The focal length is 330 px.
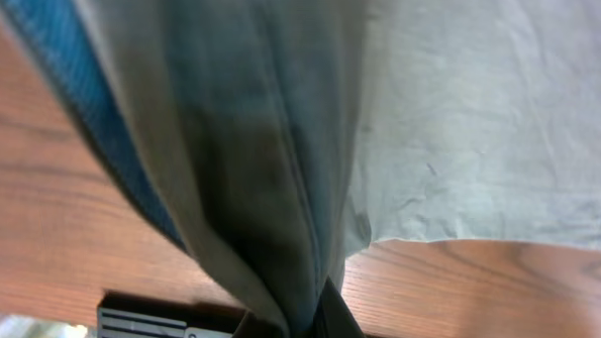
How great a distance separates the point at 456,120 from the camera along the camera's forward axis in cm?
30.8

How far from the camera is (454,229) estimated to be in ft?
1.155

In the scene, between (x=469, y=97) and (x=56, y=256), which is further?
(x=56, y=256)

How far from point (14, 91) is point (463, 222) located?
1.497 feet

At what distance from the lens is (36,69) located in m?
0.288

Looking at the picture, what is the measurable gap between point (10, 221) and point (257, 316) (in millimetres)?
412

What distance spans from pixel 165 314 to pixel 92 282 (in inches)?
3.63

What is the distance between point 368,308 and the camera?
39.1 centimetres

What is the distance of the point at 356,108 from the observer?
0.294 meters

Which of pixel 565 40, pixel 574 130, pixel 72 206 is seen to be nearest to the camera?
pixel 565 40

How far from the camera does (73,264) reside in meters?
0.368

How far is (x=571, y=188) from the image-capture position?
1.099ft

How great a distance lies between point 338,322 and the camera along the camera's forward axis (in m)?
0.066

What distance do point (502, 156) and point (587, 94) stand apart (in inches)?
3.49

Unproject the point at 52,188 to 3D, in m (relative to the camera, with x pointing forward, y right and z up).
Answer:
(0.332, -0.255, -0.020)

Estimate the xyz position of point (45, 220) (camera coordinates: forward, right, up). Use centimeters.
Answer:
(34.6, -27.3, -5.5)

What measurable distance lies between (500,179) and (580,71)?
115 mm

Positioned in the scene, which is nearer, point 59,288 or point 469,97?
point 469,97

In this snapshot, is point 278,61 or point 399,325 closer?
point 278,61

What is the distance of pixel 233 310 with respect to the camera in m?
0.394

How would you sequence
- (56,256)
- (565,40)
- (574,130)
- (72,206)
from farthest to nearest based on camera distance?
(56,256)
(72,206)
(574,130)
(565,40)

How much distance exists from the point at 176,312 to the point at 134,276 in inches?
2.57

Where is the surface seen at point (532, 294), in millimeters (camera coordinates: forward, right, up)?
(386, 277, -150)
